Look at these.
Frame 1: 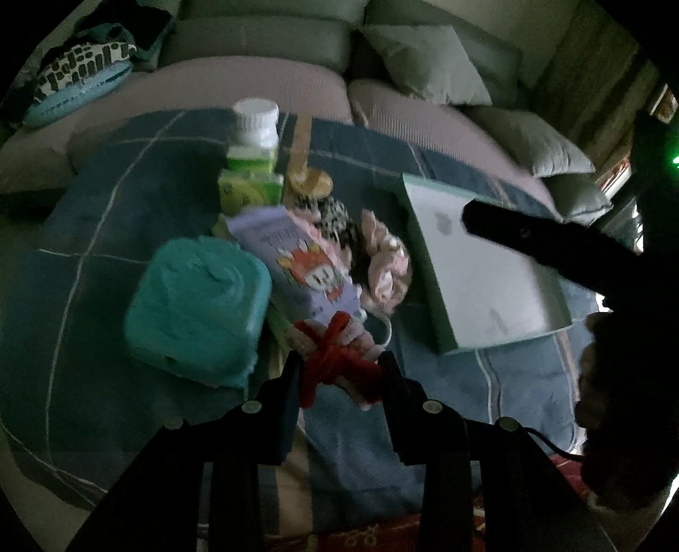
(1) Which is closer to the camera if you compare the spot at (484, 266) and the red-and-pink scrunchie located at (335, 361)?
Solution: red-and-pink scrunchie located at (335, 361)
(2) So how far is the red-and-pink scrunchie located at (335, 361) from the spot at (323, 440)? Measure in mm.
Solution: 103
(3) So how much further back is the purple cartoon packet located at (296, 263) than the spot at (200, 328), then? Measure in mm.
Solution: 49
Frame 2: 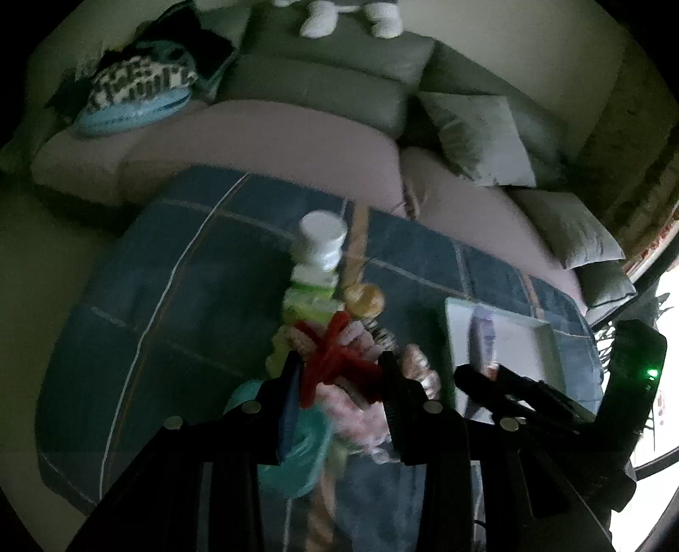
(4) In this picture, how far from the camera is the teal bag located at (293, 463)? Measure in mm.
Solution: 153
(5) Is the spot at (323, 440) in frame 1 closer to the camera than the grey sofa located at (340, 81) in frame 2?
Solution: Yes
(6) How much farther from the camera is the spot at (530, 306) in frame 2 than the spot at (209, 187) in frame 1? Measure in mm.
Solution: 193
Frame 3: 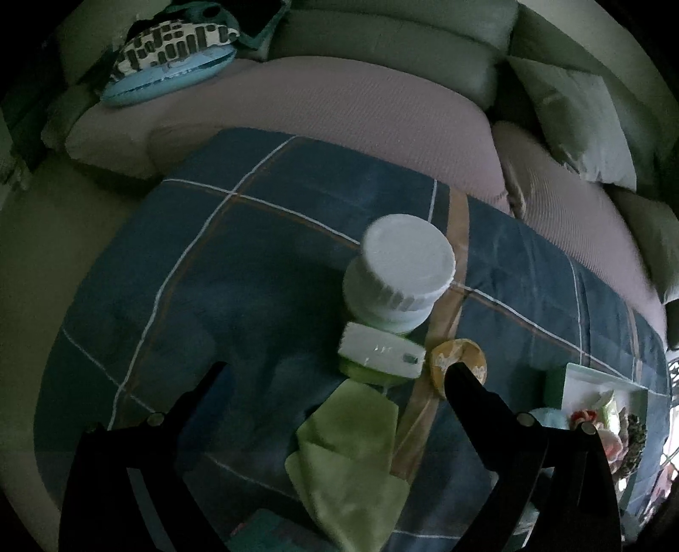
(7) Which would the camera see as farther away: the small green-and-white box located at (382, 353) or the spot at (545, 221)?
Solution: spot at (545, 221)
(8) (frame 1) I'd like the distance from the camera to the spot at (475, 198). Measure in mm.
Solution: 352
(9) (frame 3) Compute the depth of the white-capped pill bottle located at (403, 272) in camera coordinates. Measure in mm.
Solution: 116
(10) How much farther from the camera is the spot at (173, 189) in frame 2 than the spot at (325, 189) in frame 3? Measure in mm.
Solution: 108
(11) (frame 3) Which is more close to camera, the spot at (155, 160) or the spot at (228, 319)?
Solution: spot at (228, 319)
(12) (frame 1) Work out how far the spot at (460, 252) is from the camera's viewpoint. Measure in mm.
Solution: 309
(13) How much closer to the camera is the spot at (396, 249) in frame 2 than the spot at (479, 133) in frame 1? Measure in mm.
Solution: 202
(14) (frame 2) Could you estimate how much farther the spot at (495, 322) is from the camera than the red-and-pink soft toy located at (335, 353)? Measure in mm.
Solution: 272
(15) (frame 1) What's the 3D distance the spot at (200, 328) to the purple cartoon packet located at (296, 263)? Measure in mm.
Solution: 74
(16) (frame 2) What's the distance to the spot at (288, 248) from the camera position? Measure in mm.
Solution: 356
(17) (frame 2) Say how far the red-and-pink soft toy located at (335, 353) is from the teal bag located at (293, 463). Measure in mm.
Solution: 108
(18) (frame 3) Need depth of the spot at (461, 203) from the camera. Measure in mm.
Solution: 270
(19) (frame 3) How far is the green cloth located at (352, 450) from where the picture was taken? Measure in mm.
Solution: 156
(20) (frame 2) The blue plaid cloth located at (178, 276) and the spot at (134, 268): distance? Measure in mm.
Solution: 73
